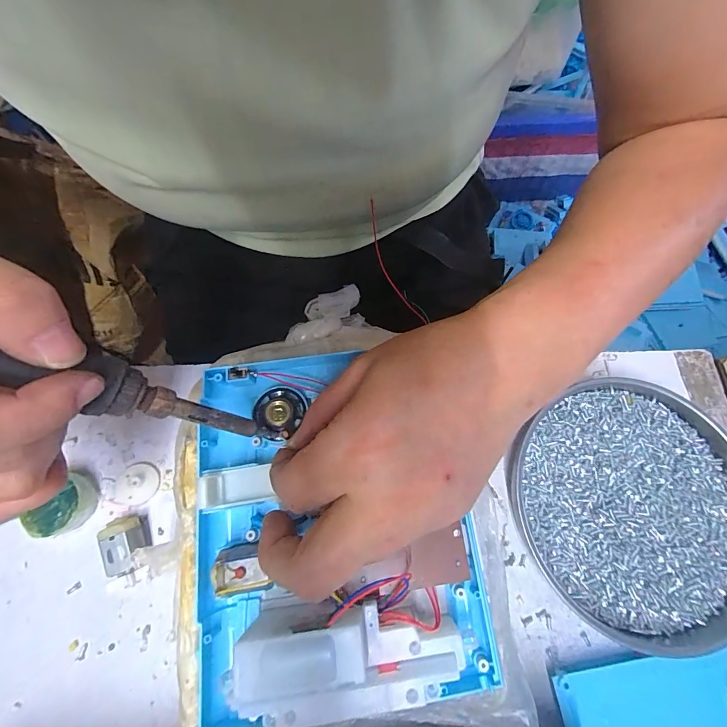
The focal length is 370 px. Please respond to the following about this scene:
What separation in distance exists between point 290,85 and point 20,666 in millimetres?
319

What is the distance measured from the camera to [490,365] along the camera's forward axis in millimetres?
148

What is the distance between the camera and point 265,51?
14.8 centimetres

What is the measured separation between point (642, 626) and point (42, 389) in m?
0.287

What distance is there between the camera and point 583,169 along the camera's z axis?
0.721m

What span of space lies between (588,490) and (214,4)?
0.297m

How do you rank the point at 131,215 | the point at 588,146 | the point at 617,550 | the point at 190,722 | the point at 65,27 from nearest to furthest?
the point at 65,27
the point at 190,722
the point at 617,550
the point at 131,215
the point at 588,146

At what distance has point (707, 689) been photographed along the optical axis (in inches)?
7.61

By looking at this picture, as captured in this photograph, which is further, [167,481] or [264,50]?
[167,481]

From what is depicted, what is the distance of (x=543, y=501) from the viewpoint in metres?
0.219

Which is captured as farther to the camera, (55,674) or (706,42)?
(55,674)

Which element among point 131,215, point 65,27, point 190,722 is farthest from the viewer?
point 131,215

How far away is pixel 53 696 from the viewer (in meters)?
0.213

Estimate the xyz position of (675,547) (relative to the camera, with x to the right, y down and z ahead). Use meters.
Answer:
(0.178, 0.104, 0.208)

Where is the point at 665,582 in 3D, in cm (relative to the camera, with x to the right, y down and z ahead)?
(16.7, 11.9, 20.2)

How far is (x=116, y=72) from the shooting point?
148 mm

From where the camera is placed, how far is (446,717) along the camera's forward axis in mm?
171

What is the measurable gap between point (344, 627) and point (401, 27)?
9.56 inches

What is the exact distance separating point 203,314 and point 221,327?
21 millimetres

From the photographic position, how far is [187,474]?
7.95 inches

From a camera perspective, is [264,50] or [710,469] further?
[710,469]

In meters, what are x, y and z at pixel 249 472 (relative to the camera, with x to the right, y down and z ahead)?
(-0.059, 0.056, 0.205)

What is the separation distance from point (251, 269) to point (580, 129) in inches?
28.76
